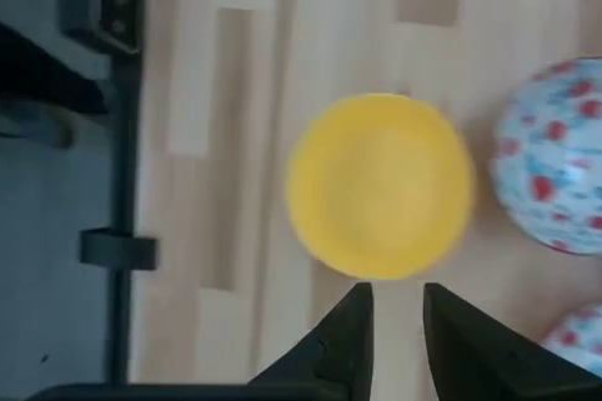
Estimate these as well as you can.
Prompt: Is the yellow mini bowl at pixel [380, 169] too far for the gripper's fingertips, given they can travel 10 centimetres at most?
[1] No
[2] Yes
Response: 2

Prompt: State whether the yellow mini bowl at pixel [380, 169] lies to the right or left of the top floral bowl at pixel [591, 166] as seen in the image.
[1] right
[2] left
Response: 2

